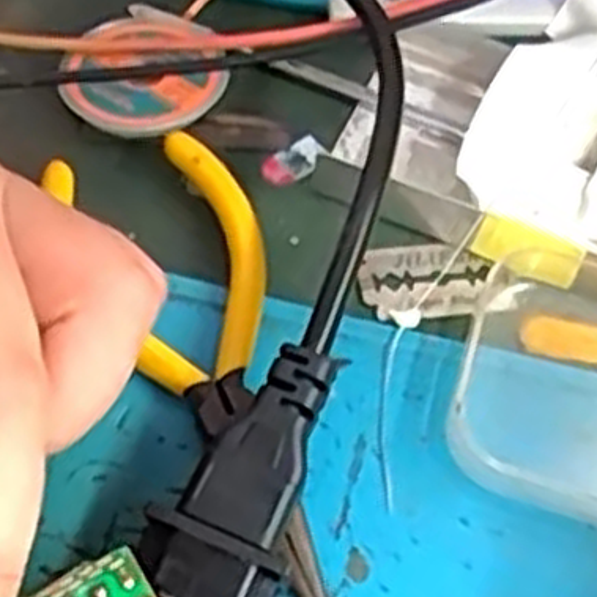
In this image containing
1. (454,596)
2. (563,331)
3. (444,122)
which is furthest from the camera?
(444,122)

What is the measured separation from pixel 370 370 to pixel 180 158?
0.246 ft

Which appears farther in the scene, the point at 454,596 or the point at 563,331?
the point at 563,331

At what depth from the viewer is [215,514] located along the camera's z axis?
218 mm

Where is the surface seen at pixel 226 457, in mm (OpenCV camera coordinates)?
(-15, 33, 225)

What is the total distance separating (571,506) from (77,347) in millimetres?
124

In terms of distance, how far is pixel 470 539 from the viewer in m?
0.247

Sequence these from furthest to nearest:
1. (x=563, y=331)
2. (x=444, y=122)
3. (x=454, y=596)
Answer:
1. (x=444, y=122)
2. (x=563, y=331)
3. (x=454, y=596)

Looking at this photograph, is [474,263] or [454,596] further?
[474,263]

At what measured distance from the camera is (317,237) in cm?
29.3

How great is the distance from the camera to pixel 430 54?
327 millimetres

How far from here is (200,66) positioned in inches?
11.85

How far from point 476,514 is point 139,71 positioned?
149 millimetres

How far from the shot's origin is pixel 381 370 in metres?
0.270

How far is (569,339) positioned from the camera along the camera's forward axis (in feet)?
0.922

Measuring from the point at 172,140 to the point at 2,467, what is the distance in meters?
0.135

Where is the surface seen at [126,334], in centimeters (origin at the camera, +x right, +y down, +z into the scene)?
(-3.0, 0.6, 19.3)

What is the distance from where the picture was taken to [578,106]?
12.22 inches

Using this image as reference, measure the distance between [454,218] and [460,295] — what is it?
2.4 centimetres

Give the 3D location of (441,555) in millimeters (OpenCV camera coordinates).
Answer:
(32, 57, 245)

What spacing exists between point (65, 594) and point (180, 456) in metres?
0.053

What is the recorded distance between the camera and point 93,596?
0.205 m
